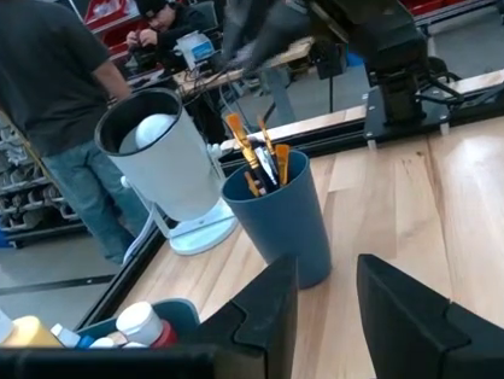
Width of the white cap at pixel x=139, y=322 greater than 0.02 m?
yes
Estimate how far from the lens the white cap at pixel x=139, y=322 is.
27.8 cm from the camera.
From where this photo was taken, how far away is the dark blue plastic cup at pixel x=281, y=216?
Roughly 33.7 cm.
